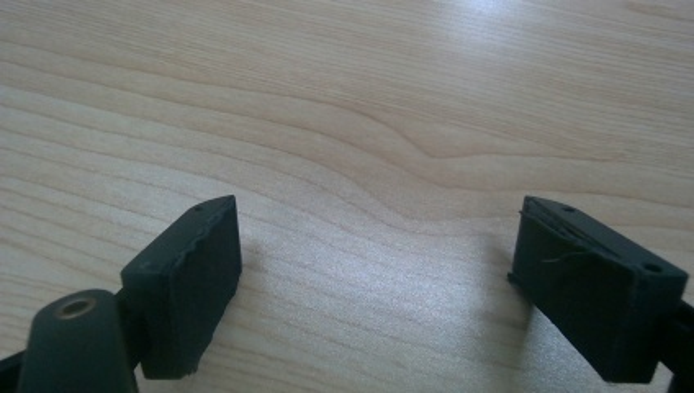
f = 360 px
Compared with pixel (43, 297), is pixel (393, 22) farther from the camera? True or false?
true
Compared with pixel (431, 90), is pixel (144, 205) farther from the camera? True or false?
false
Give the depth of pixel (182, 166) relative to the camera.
roughly 11.9 cm
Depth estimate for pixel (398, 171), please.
roughly 11.8 cm
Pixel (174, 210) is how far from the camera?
roughly 11.1 cm
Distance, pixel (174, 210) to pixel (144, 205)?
roughly 1.0 cm
